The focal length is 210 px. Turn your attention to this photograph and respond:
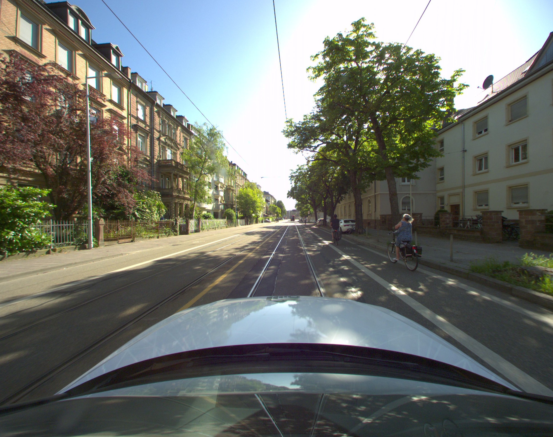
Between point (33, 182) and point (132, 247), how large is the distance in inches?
330

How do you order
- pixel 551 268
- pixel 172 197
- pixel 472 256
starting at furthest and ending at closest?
1. pixel 172 197
2. pixel 472 256
3. pixel 551 268

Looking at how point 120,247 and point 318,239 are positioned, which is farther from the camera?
point 318,239

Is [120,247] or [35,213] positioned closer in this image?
[35,213]

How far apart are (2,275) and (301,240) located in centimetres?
1284

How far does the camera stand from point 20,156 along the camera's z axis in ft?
25.0

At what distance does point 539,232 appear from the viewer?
804 cm

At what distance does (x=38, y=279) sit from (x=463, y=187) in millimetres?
27351

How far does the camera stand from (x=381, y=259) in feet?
25.8

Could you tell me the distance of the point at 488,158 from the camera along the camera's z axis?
1642 centimetres

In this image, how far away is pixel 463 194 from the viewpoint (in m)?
18.9

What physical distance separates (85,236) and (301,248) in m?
12.1

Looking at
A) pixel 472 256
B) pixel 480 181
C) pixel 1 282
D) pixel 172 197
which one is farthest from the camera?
pixel 172 197

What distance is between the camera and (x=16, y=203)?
7.52m

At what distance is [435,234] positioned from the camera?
13851 mm

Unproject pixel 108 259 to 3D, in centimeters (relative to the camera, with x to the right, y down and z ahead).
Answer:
(-732, 178, 881)

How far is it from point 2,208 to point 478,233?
801 inches

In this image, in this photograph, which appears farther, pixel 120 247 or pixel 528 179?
pixel 528 179

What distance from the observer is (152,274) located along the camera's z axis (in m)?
6.05

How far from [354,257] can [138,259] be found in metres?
8.87

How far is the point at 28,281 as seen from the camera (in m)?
5.74

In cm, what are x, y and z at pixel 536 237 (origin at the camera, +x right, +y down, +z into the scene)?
(1009, 78, 816)

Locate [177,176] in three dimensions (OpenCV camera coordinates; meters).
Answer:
(-13.19, -5.19, 26.48)
